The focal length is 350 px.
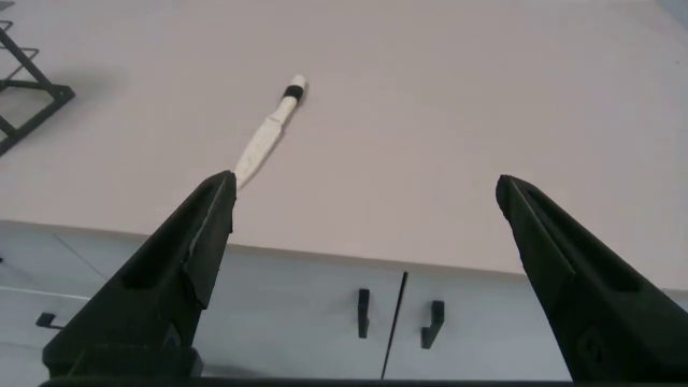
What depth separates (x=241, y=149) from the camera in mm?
399

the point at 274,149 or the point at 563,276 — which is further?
the point at 274,149

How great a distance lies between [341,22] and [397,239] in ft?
1.527

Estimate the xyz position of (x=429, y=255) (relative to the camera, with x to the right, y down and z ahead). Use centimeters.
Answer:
(7.7, 5.6, 30.6)

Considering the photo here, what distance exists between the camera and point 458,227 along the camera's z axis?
32.2 centimetres

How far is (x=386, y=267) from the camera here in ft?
1.046

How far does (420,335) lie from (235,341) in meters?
0.321

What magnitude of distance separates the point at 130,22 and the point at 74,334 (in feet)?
2.460

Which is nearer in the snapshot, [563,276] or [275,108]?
[563,276]

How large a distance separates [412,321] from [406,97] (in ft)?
0.951

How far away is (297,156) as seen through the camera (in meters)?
0.391

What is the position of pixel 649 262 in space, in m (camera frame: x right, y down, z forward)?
(0.259, 0.060, 0.292)

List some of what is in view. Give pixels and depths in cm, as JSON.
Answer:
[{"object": "knife", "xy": [267, 134], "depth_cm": 41.1}]

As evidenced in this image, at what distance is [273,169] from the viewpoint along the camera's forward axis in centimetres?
37.7

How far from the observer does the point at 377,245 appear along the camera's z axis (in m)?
0.313

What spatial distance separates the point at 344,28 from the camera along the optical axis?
0.614 metres

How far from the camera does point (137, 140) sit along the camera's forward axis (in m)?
0.415

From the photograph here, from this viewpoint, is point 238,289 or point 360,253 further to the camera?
point 238,289
